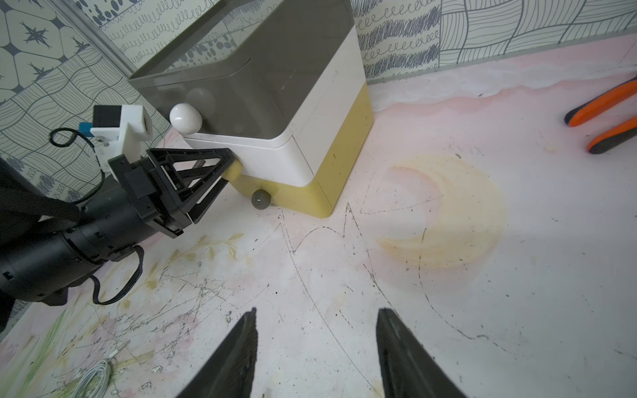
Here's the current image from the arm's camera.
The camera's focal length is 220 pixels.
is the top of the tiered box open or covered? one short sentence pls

the top of the box is open.

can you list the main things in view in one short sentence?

there's a tiered box with round knobs, a black robot arm, a pair of orange and black handles, a bit of pale cable and some dark gripper fingers.

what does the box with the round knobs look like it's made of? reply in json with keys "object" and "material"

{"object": "box with round knobs", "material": "plastic"}

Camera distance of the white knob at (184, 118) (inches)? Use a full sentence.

The distance from the camera to the white knob at (184, 118) is 8.6 in.

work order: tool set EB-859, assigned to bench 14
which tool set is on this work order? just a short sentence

the work order is for tool set EB-859.

